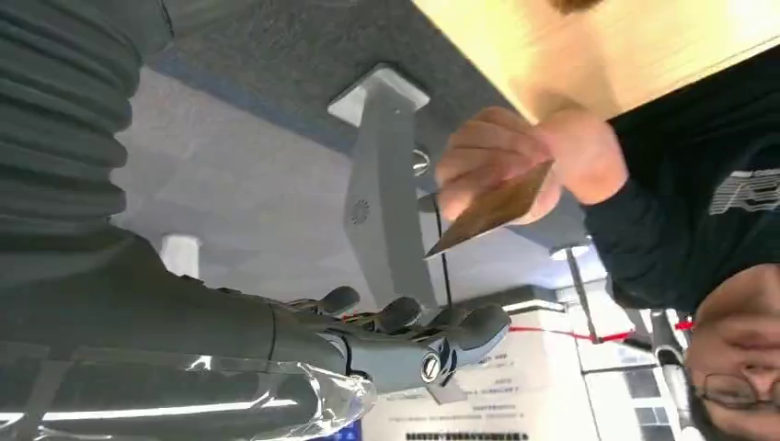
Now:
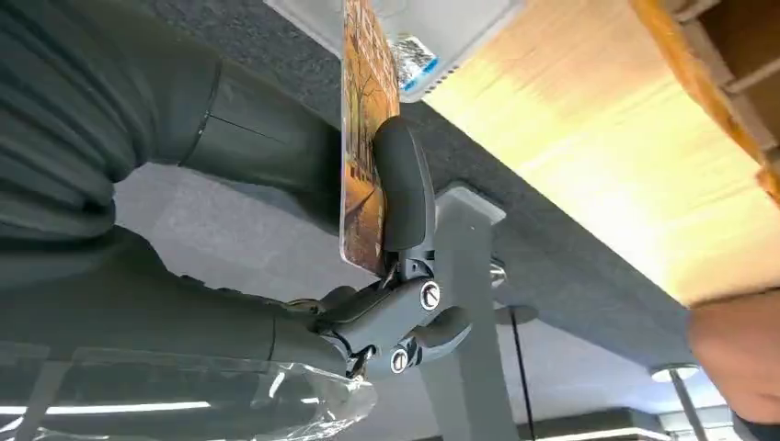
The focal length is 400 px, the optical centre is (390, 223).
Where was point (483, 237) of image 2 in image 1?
[407, 121]
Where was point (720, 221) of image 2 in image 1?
[564, 53]
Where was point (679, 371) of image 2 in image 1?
[573, 250]
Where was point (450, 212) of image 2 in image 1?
[375, 95]
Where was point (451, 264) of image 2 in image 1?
[376, 143]
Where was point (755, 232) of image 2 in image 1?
[588, 65]
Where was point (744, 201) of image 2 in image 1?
[578, 33]
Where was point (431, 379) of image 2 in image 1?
[359, 246]
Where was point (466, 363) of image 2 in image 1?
[389, 229]
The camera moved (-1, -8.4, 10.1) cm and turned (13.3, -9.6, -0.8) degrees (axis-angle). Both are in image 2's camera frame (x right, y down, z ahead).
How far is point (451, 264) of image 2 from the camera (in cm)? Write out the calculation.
Match in image 1: (376, 143)
Lens distortion: small
Without the rotation = (376, 143) rotated by (-13.3, 9.6, 0.8) degrees = (444, 237)
Disparity in y = 237 - 264 = -27 px
Pixels from centre = 237 - 223 = 14 px
Depth = (focal length * move down - pixels from centre * move ahead) / disparity = (400 * (-8.4) - 14 * 10.1) / (-27) = (-3360 - 141.4) / (-27) = -3501.4 / (-27) = 129.7 cm
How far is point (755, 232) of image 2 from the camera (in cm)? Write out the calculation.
Match in image 1: (588, 65)
Lens distortion: small
Without the rotation = (588, 65) rotated by (-13.3, 9.6, 0.8) degrees = (665, 158)
Disparity in x = 665 - 755 = -90 px
Pixels from centre = 665 - 390 = 275 px
Depth = (focal length * move right - pixels from centre * move ahead) / disparity = (400 * (-1) - 275 * 10.1) / (-90) = (-400 - 2777.5) / (-90) = -3177.5 / (-90) = 35.3 cm
